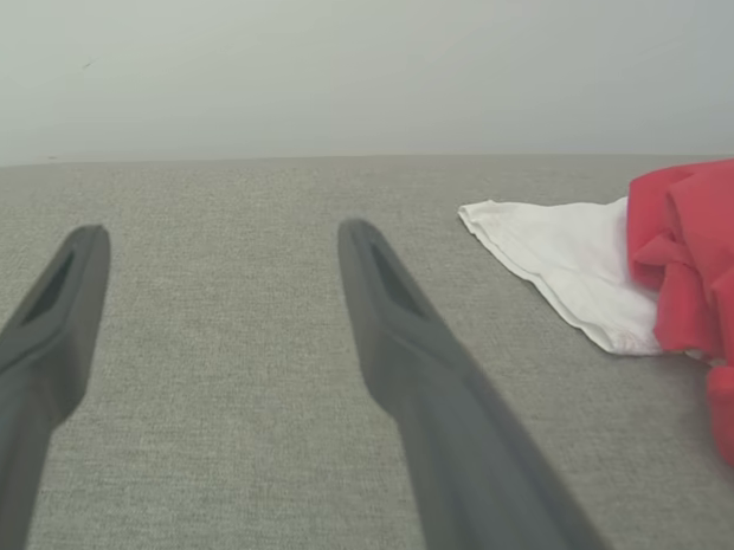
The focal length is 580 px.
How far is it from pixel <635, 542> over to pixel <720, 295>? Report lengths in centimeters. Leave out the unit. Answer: 10
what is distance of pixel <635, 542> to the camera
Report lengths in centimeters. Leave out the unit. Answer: 23
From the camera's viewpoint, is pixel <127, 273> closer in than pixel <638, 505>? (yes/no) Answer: no
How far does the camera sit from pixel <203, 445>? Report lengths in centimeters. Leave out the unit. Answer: 23
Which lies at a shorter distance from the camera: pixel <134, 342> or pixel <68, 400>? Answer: pixel <68, 400>
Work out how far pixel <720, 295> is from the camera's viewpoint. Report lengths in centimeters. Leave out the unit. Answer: 26
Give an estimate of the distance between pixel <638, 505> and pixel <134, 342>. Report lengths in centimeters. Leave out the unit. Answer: 22
